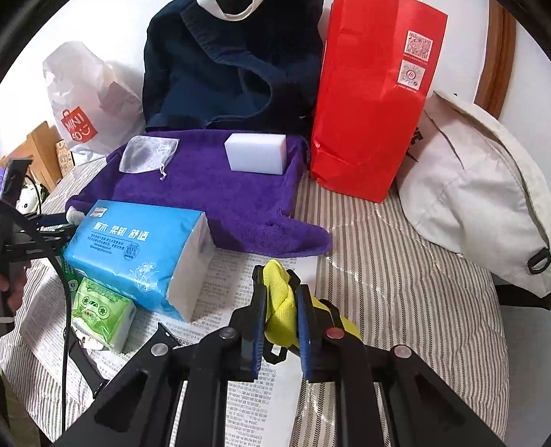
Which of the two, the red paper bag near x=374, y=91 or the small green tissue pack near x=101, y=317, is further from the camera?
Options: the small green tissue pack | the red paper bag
the red paper bag
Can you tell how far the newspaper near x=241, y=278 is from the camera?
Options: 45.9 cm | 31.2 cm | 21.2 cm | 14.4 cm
21.2 cm
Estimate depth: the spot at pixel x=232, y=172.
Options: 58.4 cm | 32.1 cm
32.1 cm
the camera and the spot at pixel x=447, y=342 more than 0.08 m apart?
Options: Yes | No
Yes
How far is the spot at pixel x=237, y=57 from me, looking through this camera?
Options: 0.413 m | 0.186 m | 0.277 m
0.277 m
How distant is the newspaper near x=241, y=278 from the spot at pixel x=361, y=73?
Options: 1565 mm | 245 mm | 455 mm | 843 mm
245 mm
